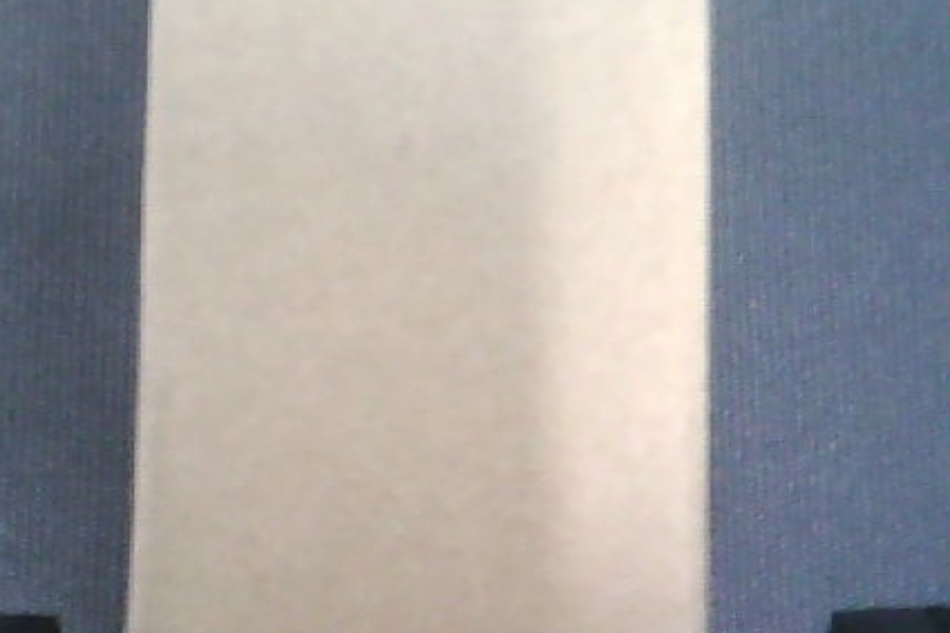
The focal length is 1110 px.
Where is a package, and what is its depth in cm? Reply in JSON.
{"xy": [421, 417], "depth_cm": 10.6}
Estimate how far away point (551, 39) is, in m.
0.111
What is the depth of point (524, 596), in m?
0.105
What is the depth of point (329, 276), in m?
0.108
